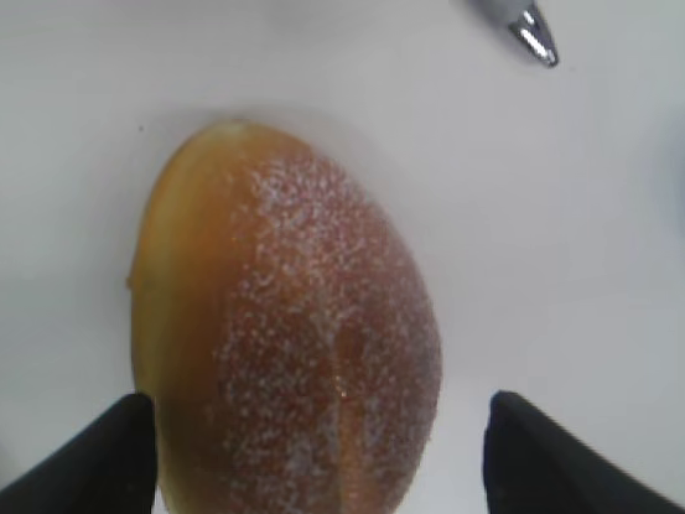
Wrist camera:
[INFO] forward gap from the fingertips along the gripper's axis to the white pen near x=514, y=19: 5.3 cm
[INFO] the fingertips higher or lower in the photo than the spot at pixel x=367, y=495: higher
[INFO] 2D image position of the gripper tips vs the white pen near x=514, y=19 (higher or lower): lower
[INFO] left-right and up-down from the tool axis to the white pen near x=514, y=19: right 4.5 cm, then up 7.8 cm
